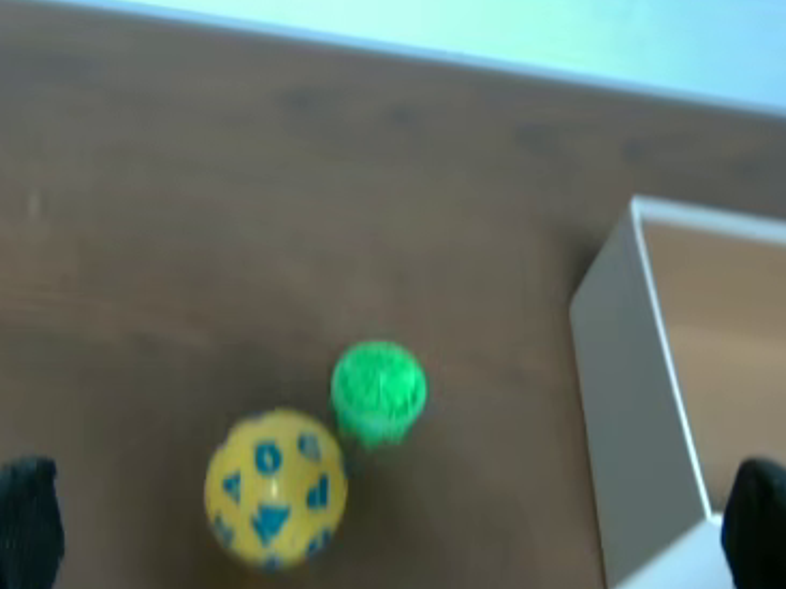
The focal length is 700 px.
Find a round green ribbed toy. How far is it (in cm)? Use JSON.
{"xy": [381, 377], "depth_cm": 37.4}
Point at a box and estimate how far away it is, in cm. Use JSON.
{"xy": [780, 342], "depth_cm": 46.9}
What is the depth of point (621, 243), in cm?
39.7
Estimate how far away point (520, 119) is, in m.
0.606
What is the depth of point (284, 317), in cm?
42.3
